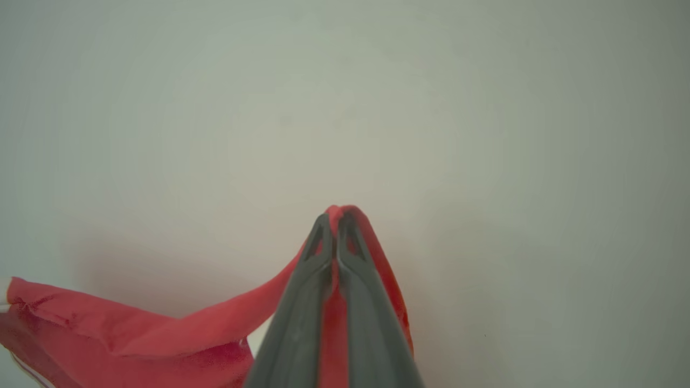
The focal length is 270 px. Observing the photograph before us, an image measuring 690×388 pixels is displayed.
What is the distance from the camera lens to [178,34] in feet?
1.021

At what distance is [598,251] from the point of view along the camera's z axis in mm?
199

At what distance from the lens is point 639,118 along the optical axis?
0.570 feet

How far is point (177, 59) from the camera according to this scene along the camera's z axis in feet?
1.031

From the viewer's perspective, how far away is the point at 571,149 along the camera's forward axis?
206mm

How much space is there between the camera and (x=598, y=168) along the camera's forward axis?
0.626 ft

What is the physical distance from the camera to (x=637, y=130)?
0.172 m

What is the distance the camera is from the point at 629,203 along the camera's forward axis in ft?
0.586

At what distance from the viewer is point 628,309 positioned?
8.07 inches
